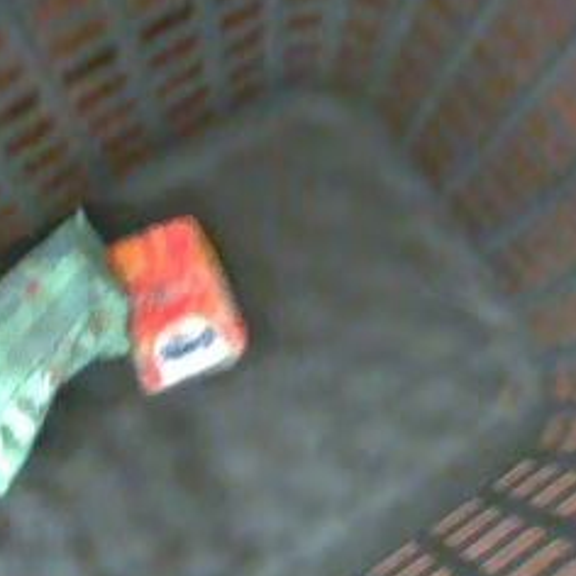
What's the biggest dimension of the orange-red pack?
About 7.4 cm.
